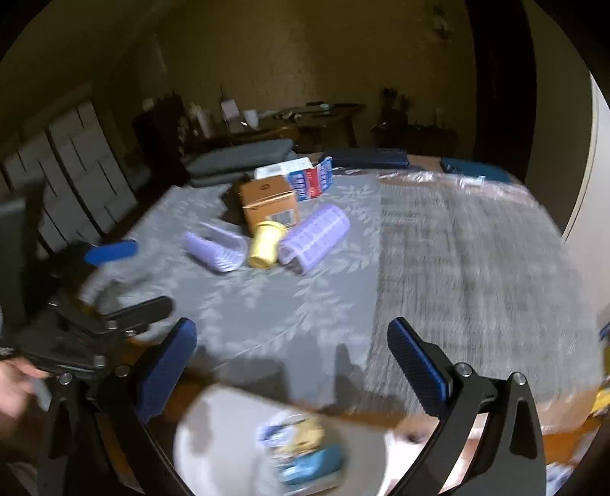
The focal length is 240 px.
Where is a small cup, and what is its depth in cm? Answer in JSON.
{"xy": [267, 231], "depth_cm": 23.3}
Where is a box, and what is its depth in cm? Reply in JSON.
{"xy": [270, 198], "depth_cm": 25.0}
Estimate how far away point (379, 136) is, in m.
1.387
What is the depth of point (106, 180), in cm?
213.8
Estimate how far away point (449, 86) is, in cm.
102.0
